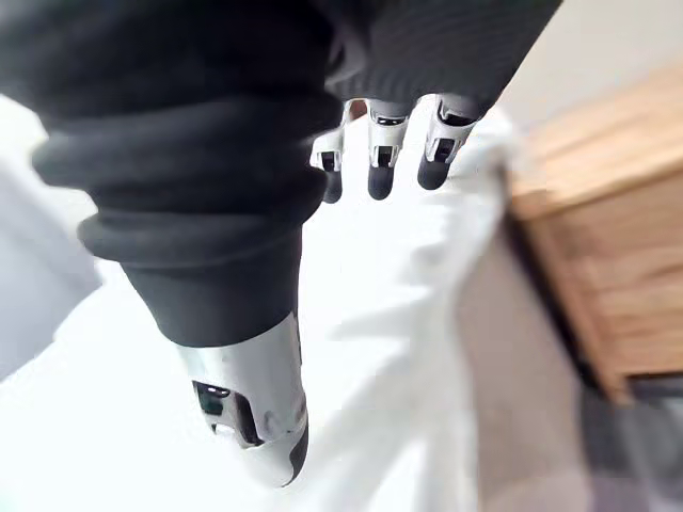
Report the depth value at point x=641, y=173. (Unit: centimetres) 39.2 cm
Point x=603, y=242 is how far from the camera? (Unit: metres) 0.456 m
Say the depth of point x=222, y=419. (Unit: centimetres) 7.4 cm
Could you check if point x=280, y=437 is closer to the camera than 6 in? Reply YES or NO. YES
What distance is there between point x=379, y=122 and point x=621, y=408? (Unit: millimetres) 739 mm
